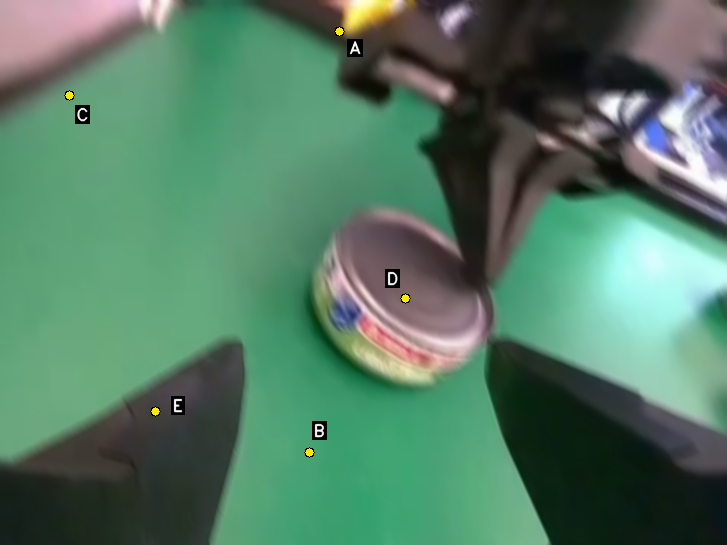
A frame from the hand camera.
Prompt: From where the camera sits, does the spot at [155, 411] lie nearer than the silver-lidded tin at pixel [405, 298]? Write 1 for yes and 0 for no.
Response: 1

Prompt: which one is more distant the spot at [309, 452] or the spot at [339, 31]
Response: spot at [339, 31]

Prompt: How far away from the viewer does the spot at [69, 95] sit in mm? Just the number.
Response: 273

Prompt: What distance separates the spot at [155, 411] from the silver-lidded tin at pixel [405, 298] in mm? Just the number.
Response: 154

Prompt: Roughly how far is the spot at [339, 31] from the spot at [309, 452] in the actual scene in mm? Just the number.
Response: 432

